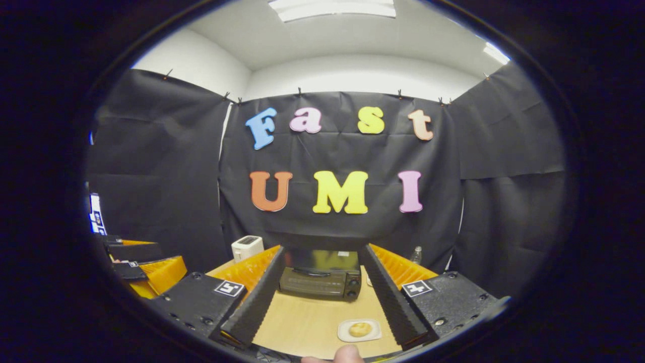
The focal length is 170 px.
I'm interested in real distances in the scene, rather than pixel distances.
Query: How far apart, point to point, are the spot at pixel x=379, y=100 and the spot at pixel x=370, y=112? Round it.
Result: 18 centimeters
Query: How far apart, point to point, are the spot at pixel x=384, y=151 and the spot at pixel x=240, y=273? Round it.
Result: 114 centimeters
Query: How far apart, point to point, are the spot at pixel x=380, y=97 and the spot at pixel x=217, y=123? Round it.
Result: 130 centimeters
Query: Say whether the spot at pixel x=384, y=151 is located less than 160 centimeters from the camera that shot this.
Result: yes
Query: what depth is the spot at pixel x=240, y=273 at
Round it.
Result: 9 centimeters
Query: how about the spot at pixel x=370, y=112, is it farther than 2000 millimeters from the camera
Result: no
